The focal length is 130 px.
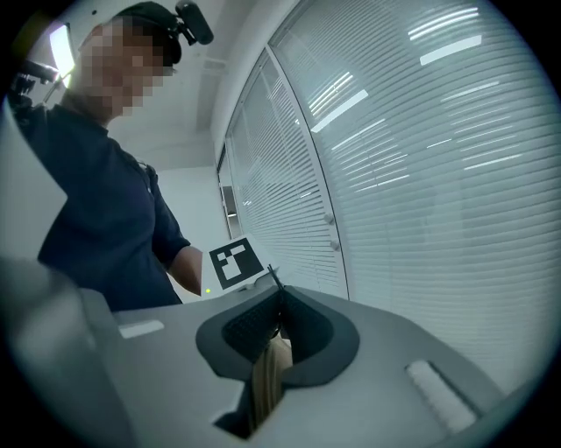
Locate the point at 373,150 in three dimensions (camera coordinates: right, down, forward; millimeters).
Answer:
(252, -195, 293)

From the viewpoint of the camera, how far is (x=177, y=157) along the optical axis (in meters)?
1.84

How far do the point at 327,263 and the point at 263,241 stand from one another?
23.38 inches

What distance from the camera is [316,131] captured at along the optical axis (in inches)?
16.95

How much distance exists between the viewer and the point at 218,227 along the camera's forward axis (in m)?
2.16

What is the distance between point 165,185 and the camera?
1744mm

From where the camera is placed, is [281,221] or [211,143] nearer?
[281,221]

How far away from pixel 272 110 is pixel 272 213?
23.99 inches

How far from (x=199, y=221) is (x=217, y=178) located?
842mm

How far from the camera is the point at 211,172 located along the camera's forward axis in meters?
2.14

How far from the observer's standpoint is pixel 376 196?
0.32 metres

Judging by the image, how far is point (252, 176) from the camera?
97.6 cm

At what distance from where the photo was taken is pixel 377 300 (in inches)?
13.42

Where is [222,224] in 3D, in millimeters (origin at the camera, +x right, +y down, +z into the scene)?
(-1039, 60, 2191)

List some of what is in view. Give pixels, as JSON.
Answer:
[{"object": "tan strip", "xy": [266, 379]}]

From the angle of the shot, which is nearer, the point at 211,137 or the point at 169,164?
the point at 169,164

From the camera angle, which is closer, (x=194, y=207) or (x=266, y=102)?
(x=266, y=102)

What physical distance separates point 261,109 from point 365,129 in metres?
0.72
